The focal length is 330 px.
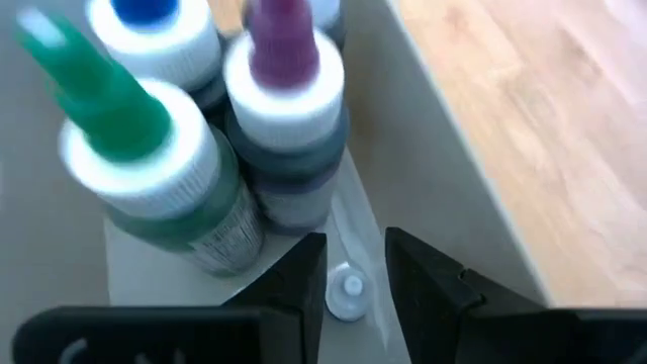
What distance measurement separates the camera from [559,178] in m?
0.186

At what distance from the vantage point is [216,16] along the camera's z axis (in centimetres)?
21.2

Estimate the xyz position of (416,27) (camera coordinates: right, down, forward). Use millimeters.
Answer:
(62, -107, 223)

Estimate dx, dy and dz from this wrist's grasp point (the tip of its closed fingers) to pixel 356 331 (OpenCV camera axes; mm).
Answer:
(3, 48, 38)

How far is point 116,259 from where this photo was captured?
15.8cm

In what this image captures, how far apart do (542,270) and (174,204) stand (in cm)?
17.4

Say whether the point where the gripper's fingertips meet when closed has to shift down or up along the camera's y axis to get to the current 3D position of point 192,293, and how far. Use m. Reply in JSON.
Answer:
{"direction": "down", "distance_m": 0.033}

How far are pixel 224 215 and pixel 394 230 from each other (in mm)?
52

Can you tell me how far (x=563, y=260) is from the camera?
0.167 metres

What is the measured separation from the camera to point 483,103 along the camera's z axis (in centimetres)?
20.3

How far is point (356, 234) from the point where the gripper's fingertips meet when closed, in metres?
0.055

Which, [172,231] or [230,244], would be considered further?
[230,244]

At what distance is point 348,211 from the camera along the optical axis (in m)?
0.168

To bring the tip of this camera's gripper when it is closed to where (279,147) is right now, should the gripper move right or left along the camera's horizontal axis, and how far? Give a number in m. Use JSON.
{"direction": "left", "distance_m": 0.023}

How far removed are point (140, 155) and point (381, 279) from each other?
12.1 centimetres

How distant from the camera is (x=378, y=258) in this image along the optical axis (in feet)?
0.525

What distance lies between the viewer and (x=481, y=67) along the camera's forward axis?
21.4cm

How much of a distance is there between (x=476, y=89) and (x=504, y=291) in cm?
17.4

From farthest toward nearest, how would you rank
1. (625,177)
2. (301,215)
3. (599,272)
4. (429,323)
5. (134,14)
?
(625,177)
(599,272)
(301,215)
(134,14)
(429,323)

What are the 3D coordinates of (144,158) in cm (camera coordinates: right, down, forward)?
(-3.9, -0.5, 7.0)

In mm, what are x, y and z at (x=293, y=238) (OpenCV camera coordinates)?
(-16, 27, 164)

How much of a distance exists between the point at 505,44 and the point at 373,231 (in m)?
0.167

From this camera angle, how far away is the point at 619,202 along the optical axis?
18.3 cm

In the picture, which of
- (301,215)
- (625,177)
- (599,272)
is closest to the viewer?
(301,215)

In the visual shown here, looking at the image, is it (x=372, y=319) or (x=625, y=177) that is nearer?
(x=372, y=319)

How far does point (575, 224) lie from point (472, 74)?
108 mm

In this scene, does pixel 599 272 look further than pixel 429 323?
Yes
